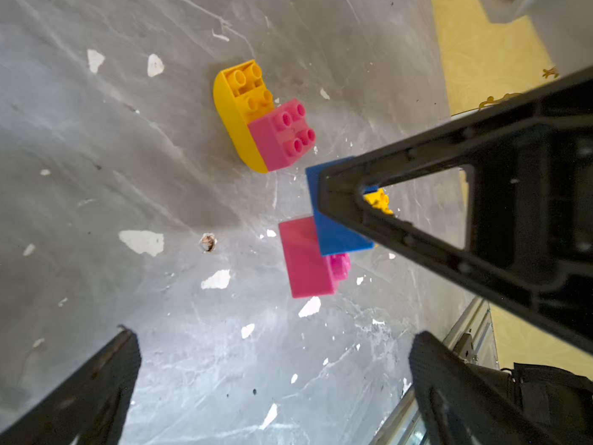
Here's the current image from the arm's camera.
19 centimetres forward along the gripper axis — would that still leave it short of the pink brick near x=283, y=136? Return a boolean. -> False
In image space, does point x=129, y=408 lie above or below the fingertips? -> Below
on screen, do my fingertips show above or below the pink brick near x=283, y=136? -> Below
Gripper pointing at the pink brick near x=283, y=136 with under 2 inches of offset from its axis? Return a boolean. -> True
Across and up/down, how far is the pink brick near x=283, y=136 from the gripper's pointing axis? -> Right by 0.8 centimetres / up by 3.7 centimetres
